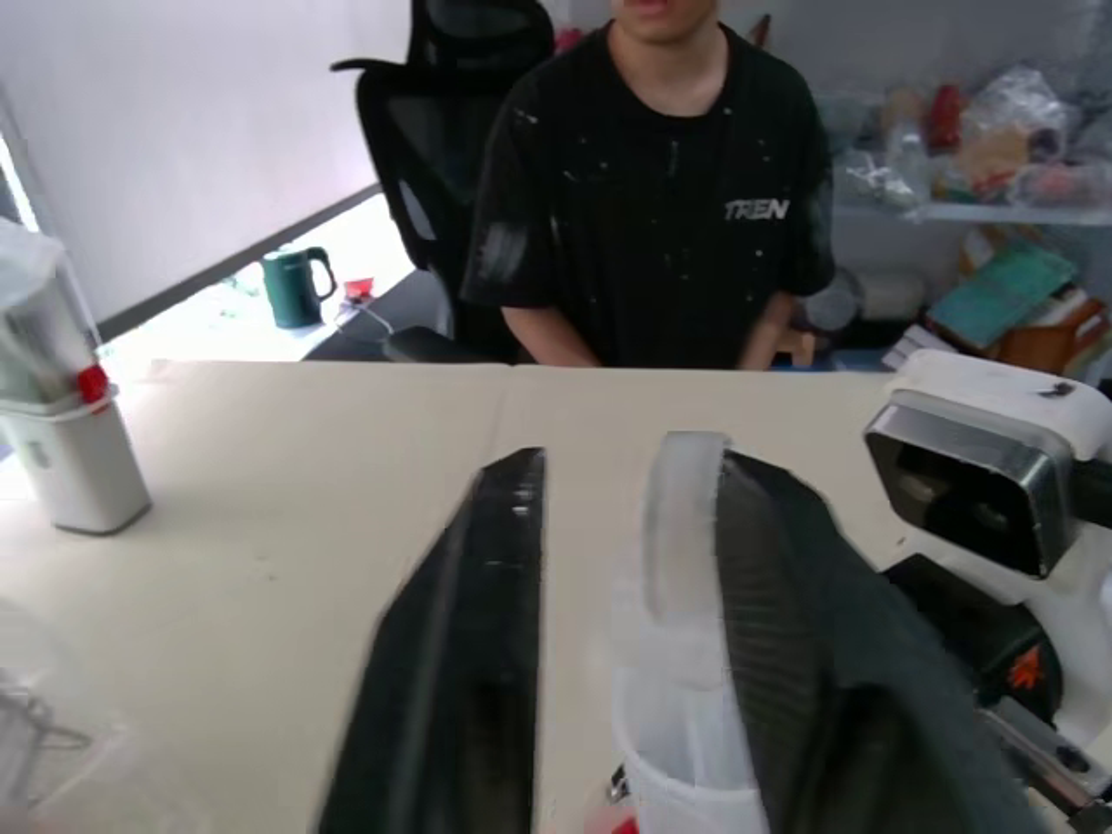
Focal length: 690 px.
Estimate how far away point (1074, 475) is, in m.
0.144
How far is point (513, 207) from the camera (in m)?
0.857
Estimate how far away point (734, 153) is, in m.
0.839
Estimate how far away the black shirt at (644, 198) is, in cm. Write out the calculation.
True size: about 45.3 cm
Opposite edges: (478, 198), (829, 198)
Apparent size = 829 - 478 = 351 px
Distance from the camera = focal length * true size / apparent size = 690 * 45.3 / 351 = 89.1 cm
